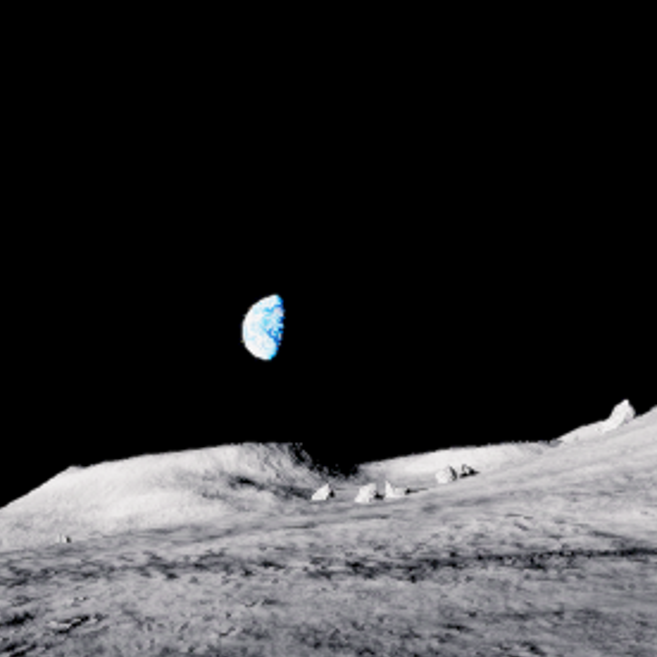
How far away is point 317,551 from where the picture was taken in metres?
36.7

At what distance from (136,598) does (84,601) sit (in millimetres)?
2587

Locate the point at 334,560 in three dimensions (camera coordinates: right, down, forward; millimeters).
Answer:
(247, 10157, 31144)

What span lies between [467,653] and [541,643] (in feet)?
4.16

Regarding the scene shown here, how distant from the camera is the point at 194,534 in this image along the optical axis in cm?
7298

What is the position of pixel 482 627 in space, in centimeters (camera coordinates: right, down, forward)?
(299, 591, 1396)

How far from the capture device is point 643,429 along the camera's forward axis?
2869 inches

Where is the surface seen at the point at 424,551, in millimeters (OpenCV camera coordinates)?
(4010, 9526, 30462)

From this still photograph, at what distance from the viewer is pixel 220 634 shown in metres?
16.5

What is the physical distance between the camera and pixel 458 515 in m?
44.1

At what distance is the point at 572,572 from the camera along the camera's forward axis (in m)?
19.9

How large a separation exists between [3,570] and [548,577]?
154 feet

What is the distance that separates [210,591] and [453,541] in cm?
1215

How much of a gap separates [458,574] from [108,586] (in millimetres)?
16692

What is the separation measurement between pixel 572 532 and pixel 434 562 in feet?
24.2

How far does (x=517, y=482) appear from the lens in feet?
217

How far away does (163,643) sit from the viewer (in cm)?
1608

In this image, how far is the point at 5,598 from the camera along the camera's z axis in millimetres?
31221
